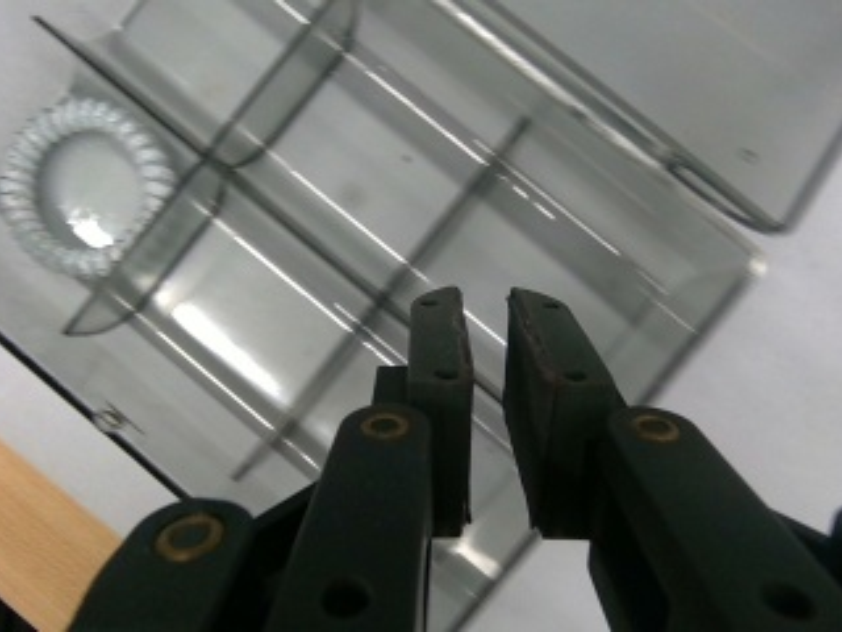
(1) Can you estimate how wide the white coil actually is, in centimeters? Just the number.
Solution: 4.7
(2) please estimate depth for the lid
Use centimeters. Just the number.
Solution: 16.4
